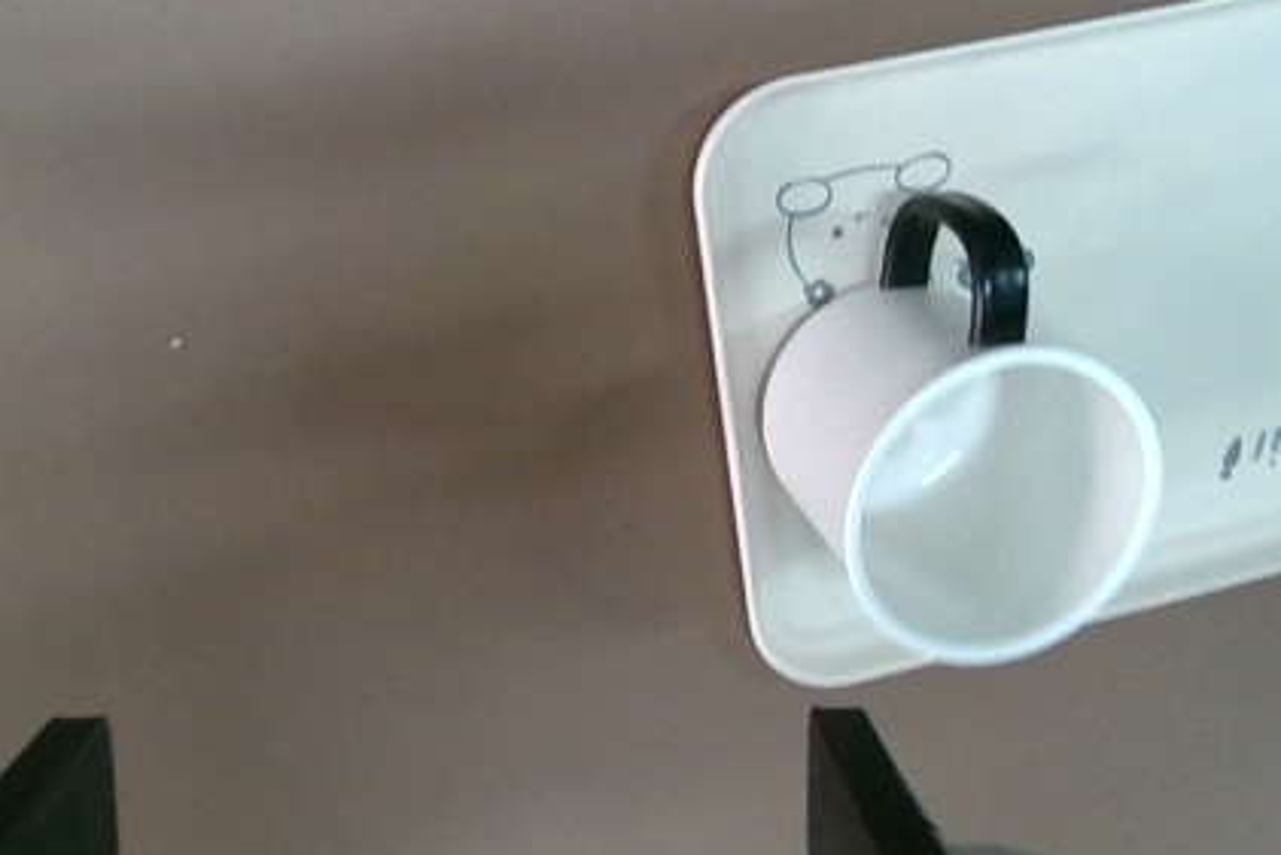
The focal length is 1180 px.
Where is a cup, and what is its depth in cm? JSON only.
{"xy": [975, 470], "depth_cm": 41.3}
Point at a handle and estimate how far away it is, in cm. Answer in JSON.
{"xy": [996, 257], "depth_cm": 31.9}
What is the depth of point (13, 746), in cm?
38.5
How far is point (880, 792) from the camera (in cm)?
12.5
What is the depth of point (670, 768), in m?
0.43
